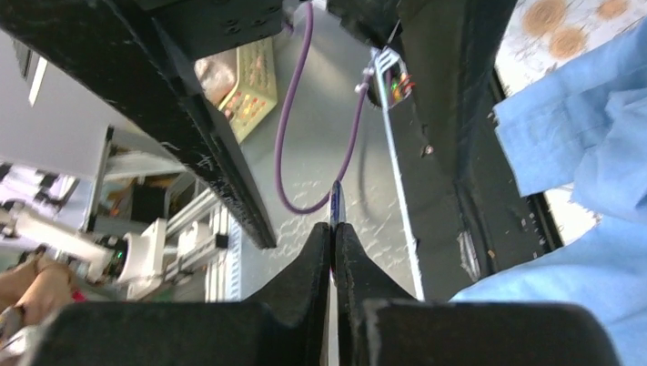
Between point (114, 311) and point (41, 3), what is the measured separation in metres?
0.068

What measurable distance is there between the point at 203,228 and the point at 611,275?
68.9 centimetres

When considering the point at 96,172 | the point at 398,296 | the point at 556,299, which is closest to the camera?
the point at 398,296

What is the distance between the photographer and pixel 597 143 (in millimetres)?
277

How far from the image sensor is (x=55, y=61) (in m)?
0.085

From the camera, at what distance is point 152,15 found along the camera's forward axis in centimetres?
11.3

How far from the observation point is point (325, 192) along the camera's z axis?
0.529m

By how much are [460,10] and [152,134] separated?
0.093 metres

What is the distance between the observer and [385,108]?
482 millimetres

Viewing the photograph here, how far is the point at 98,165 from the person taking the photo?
1998mm

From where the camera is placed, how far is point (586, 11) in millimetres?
323

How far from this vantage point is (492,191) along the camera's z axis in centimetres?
34.8

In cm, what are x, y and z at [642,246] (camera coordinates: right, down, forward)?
(18.3, 3.6, 21.7)

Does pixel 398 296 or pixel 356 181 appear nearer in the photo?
pixel 398 296

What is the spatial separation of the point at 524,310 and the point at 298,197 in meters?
0.544

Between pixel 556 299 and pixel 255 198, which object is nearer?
pixel 255 198

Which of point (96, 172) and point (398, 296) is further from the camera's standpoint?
point (96, 172)

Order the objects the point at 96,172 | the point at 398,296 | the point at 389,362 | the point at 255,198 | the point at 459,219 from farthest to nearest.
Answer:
the point at 96,172 > the point at 459,219 > the point at 255,198 > the point at 398,296 > the point at 389,362

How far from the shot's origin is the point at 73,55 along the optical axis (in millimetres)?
85

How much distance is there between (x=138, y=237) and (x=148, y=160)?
1.552 metres

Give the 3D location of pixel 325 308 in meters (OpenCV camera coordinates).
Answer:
(0.000, 0.022, 0.070)

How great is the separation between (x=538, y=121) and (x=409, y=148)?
15.1cm

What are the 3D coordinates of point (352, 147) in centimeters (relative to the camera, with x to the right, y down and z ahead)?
(3.8, -4.6, 50.8)
